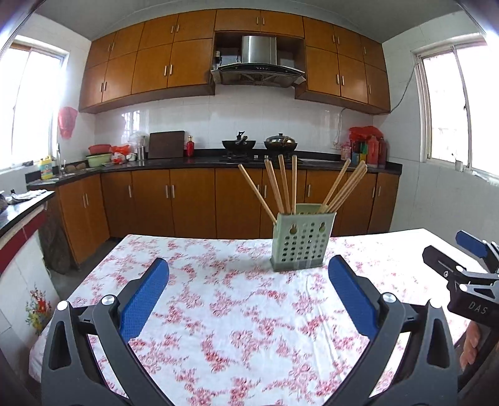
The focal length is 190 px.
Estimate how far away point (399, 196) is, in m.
1.61
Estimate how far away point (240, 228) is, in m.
1.64
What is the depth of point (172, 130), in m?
1.87
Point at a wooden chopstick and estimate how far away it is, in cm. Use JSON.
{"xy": [284, 185], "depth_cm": 33.4}
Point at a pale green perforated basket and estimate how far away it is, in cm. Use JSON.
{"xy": [300, 239], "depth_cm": 39.5}
